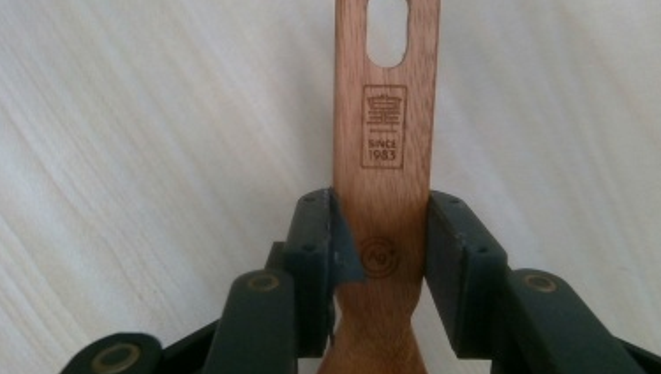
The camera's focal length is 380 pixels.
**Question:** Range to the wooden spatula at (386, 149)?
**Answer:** 0.090 metres

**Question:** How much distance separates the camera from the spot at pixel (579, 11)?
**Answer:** 0.138 metres

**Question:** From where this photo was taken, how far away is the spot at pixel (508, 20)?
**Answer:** 0.136 metres

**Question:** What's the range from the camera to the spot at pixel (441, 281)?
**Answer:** 0.085 metres

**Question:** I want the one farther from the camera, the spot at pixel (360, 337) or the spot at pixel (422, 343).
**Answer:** the spot at pixel (422, 343)

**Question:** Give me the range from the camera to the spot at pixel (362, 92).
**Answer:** 0.087 metres

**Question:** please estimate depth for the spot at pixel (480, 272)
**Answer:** 0.072 metres

